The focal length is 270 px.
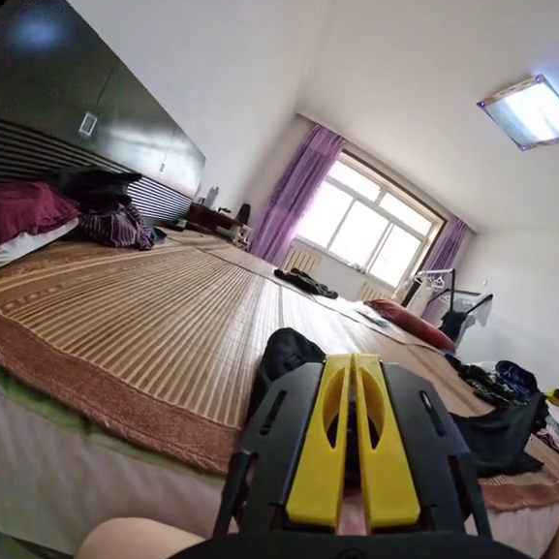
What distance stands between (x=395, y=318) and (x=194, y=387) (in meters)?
2.300

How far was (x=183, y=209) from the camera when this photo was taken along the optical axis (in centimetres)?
297.3

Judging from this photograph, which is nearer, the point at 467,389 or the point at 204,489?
the point at 204,489

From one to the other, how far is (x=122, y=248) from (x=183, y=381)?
75.0 centimetres

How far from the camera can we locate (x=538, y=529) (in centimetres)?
23.3

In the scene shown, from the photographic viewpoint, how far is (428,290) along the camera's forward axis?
4.764 m

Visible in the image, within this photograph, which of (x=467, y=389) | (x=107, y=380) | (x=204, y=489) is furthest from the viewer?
(x=467, y=389)

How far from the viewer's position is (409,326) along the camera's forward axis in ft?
7.568

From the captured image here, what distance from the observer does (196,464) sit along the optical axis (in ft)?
0.807

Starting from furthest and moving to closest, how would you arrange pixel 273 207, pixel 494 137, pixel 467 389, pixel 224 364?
pixel 273 207, pixel 494 137, pixel 467 389, pixel 224 364

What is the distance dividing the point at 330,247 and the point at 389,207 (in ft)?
5.703

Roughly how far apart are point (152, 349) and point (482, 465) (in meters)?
0.755

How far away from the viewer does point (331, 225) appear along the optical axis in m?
6.104

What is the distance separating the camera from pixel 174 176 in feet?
8.096

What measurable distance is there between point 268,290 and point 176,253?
1.535 feet

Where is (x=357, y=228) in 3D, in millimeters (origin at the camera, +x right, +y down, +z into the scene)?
(1697, -1220, 6145)

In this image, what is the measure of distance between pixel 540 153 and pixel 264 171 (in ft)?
15.979

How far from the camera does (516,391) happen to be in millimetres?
1054

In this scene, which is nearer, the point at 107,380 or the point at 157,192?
the point at 107,380

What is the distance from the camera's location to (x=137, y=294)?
0.631m

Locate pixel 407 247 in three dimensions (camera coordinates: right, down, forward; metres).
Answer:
(3.010, -0.898, 6.223)

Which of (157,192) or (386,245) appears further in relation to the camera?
(386,245)

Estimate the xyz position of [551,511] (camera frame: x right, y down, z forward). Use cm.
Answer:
(68.0, 55.6, 26.8)
